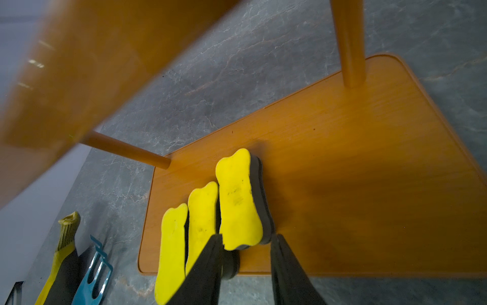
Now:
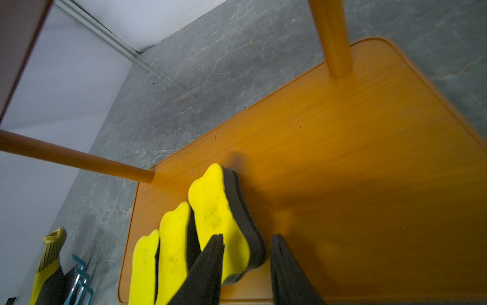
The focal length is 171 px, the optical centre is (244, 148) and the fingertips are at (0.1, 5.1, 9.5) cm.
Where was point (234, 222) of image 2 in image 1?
[253, 205]
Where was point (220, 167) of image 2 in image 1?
[248, 152]
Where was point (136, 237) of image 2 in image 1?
[155, 216]
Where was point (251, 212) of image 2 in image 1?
[267, 199]
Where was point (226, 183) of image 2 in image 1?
[251, 168]
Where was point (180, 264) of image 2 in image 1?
[209, 234]
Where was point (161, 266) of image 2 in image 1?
[191, 234]
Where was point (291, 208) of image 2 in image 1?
[304, 199]
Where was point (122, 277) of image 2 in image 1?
[141, 253]
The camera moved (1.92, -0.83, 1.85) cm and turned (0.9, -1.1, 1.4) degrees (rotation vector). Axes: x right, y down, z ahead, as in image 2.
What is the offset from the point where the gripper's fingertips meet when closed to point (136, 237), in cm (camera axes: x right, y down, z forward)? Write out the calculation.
Match in image 1: (155, 216)
Lens distortion: small
Corrected for the turn = (155, 216) rotated by (-0.9, 1.1, -1.4) degrees = (160, 221)
Shift in x = 160 - 136 = 24 px
Pixels from centre = 160 - 244 = -84 px
Depth = (focal length * move right - pixels from centre * move ahead) / shift = (171 * 1.92 - (-84) * 1.85) / 24 = (328.32 - (-155.4)) / 24 = 483.72 / 24 = 20.2 cm
Right of the camera: about -12.9 cm
Down from the camera: about 9.8 cm
From the fingertips = (right, down, depth) - fingertips = (-12.9, 9.8, 20.2) - (0.1, 5.1, 9.5) = (-13.0, 4.7, 10.7) cm
If I closed now, would that point be between the fingertips? no
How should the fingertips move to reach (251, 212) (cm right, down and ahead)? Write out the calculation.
Match in image 1: (267, 199)
Lens distortion: small
Corrected for the turn = (267, 199) rotated by (-0.9, 1.1, -1.4) degrees = (272, 201)
Shift in x = 272 - 251 = 21 px
Pixels from centre = 272 - 244 = 28 px
Depth = (focal length * move right - pixels from centre * move ahead) / shift = (171 * 1.92 - 28 * 1.85) / 21 = (328.32 - 51.8) / 21 = 276.52 / 21 = 13.2 cm
Right of the camera: about 0.5 cm
Down from the camera: about 4.6 cm
From the fingertips = (right, down, depth) - fingertips = (0.5, 4.6, 13.2) - (0.1, 5.1, 9.5) = (0.4, -0.5, 3.7) cm
If I closed now, would that point be between the fingertips? no
